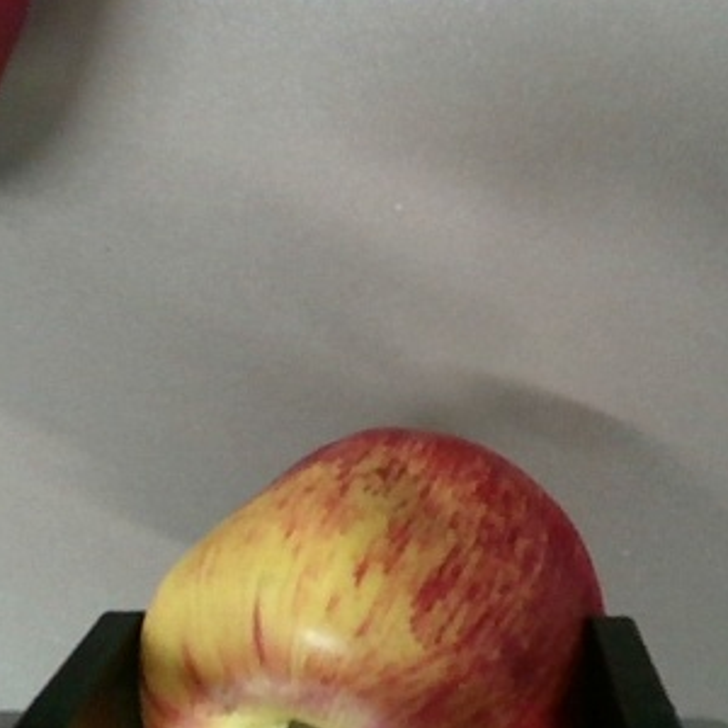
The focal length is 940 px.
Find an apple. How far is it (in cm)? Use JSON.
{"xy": [365, 709], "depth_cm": 12.0}
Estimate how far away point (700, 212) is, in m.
0.183
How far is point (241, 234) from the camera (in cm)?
20.0
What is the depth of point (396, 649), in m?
0.122
